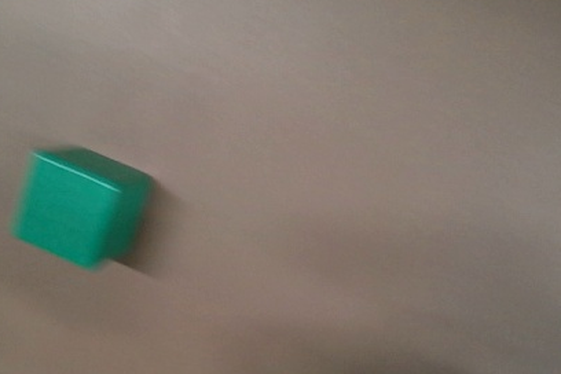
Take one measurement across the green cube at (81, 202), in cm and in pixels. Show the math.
Actual size ≈ 6.0 cm
Opposite edges: (61, 257), (99, 154)
Size in the image = √((99 − 61)² + (257 − 154)²) = 110 px
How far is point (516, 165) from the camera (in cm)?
26.9
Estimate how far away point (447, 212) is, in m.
0.279
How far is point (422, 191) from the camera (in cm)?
27.9
